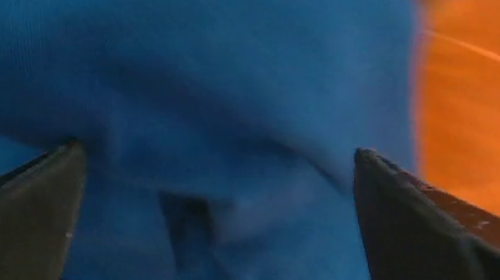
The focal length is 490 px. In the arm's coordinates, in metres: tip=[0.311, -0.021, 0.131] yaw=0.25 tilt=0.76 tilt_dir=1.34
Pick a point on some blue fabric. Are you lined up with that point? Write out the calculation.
Blue fabric: at (140, 9)
Going straight down, the gripper lands at: (199, 141)
Error right in the image ≈ -0.023 m
Error up in the image ≈ 0.044 m
Image right, in the arm's axes = (cos(yaw), sin(yaw)) = (cos(0.25), sin(0.25)) = (0.969, 0.247)
Image up, in the arm's axes = (-sin(yaw), cos(yaw)) = (-0.247, 0.969)
Move = error right × image right + error up × image up = -0.023 × (0.969, 0.247) + 0.044 × (-0.247, 0.969) = (-0.033, 0.037) m
Target = tip + move = (0.311, -0.021) + (-0.033, 0.037) = (0.278, 0.016) m
Length of the move = √((-0.033)² + 0.037²) = 0.050 m
Lined up (within 0.02 m)? 0.050 ≥ 0.02, so no
